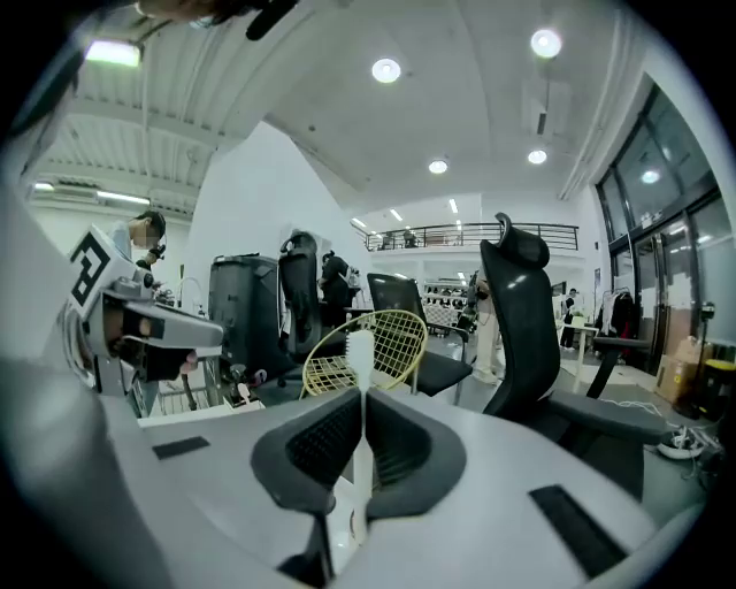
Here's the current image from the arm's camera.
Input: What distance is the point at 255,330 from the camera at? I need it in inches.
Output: About 47.9 in
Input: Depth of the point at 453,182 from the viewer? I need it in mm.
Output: About 4460 mm
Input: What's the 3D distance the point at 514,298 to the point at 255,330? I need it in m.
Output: About 1.559 m
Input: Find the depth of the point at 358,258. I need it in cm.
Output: About 401.0 cm
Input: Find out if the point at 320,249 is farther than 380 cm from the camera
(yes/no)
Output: No
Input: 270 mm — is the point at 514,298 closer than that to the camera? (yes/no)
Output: No
